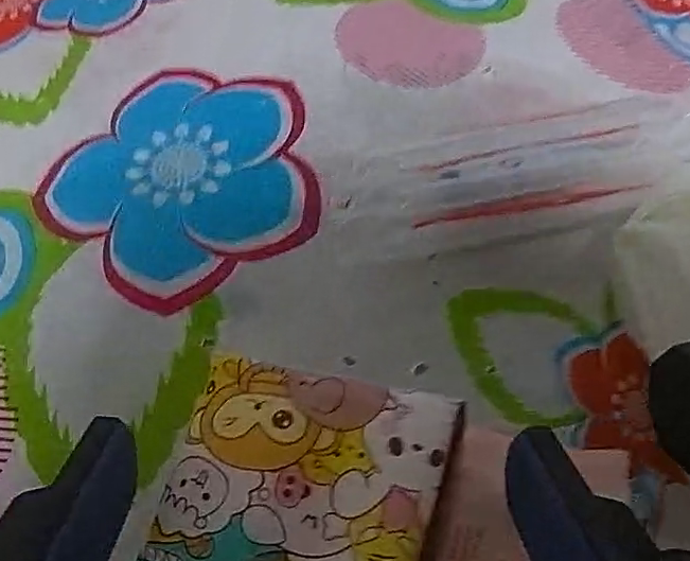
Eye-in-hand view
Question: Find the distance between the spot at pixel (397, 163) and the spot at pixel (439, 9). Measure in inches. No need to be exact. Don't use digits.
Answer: Three inches

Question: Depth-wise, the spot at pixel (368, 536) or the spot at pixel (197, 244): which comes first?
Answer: The spot at pixel (368, 536)

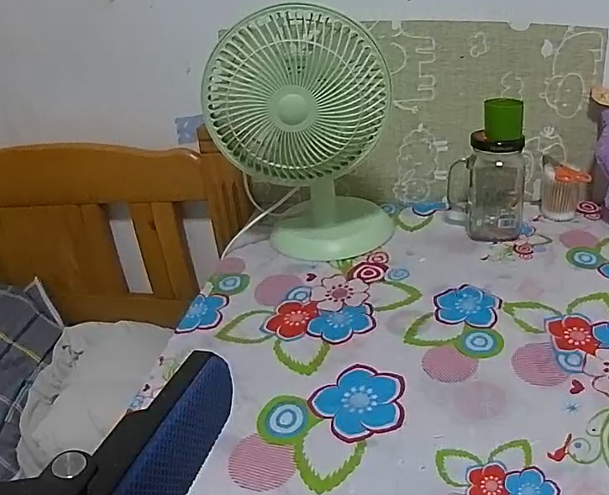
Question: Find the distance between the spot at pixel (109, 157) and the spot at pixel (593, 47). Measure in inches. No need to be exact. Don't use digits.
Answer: Thirty-two inches

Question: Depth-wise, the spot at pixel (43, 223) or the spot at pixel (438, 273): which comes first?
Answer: The spot at pixel (438, 273)

